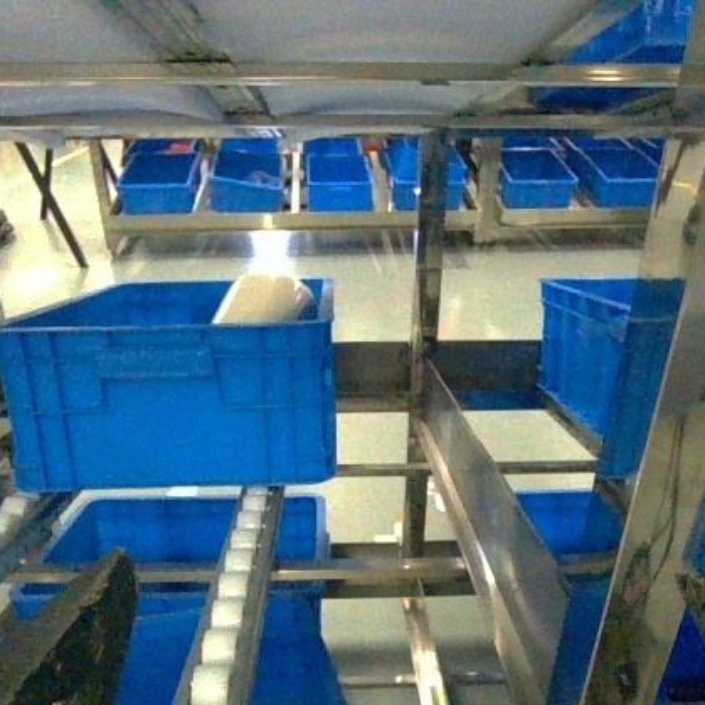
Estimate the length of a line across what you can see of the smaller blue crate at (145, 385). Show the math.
Physical span ≈ 30.4 cm
Endpoints: (5, 389), (335, 380)
Span in the image = √((335 - 5)² + (389 - 380)²) = 330 px
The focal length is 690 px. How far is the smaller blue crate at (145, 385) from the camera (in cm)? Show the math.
Depth = focal length · physical span / span in the image = 690 · 30.4 / 330 = 63.6 cm
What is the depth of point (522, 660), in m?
0.485
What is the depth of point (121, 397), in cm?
62.8
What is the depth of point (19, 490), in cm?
65.4
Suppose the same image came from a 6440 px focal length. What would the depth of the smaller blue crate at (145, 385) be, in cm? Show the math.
Depth = focal length · physical span / span in the image = 6440 · 30.4 / 330 = 593.3 cm
